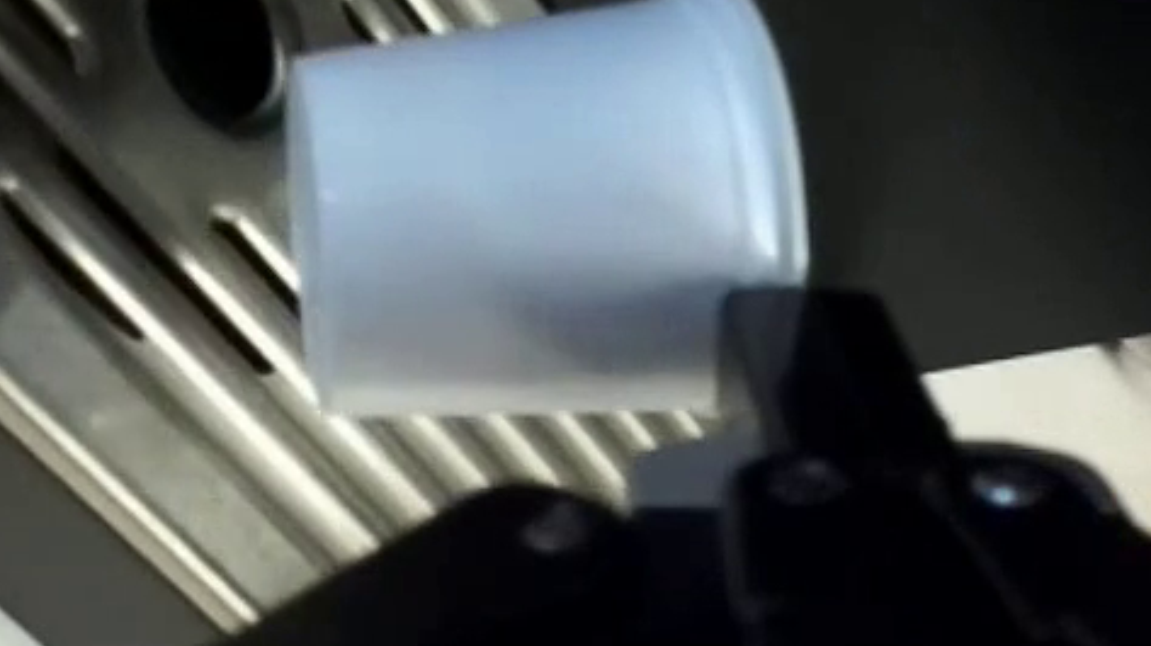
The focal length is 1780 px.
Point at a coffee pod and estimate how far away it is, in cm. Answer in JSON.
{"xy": [530, 207], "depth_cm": 17.1}
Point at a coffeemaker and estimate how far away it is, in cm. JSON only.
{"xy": [57, 100], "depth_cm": 20.1}
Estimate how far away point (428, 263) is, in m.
0.172
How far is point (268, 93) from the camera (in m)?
0.230
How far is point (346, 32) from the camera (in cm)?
24.5
